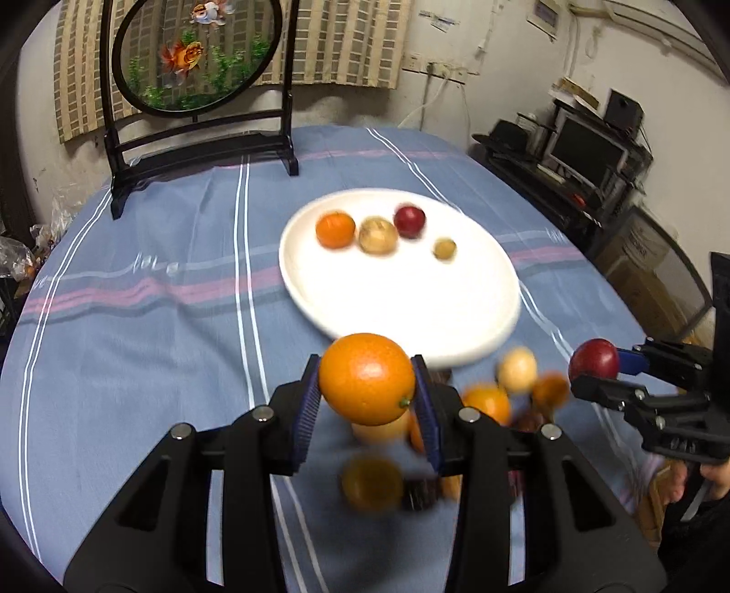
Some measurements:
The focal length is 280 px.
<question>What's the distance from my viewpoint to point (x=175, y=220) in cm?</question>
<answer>32.2</answer>
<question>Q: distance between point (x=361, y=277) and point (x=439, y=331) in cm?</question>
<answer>9.6</answer>
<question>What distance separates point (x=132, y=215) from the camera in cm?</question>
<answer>32.4</answer>
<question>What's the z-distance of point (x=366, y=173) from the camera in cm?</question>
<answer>46.0</answer>
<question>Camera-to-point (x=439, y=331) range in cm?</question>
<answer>25.4</answer>
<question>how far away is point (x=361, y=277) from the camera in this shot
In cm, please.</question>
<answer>28.8</answer>
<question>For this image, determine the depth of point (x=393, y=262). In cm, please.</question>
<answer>31.0</answer>
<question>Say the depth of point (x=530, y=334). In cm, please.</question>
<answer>26.5</answer>
